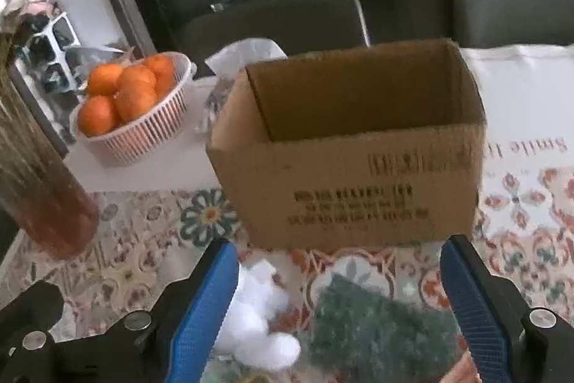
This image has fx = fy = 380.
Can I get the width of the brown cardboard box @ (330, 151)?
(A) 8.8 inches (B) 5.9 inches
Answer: (A) 8.8 inches
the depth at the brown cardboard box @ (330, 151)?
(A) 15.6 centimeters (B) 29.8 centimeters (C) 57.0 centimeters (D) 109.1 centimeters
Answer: (B) 29.8 centimeters
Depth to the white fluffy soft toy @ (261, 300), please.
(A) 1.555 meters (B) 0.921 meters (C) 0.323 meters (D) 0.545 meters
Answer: (C) 0.323 meters
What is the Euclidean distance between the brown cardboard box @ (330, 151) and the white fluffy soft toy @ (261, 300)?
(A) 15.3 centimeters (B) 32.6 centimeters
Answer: (A) 15.3 centimeters
